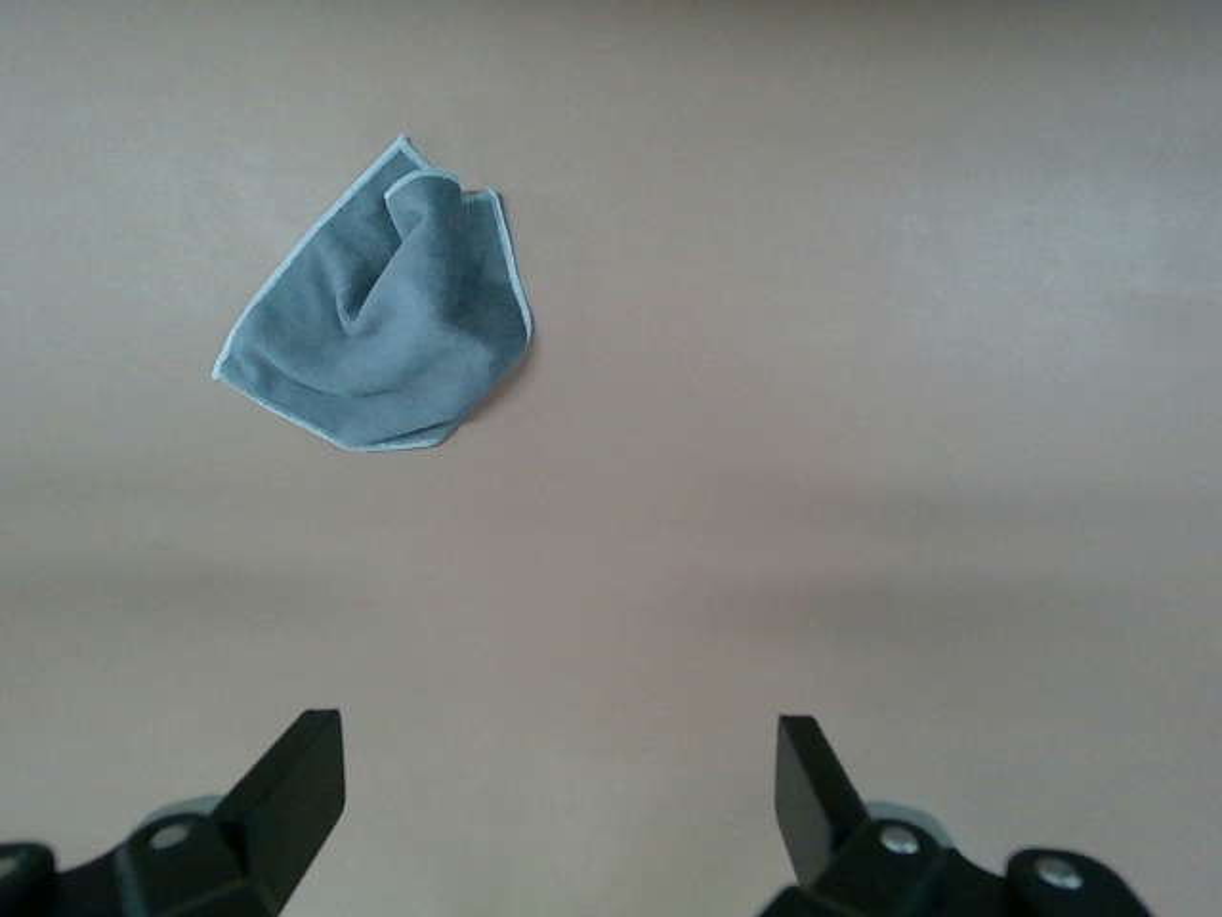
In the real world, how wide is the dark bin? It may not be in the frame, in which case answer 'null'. null
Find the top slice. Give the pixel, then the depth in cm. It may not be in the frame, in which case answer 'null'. null
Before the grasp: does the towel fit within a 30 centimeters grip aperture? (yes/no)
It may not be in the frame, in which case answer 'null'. yes
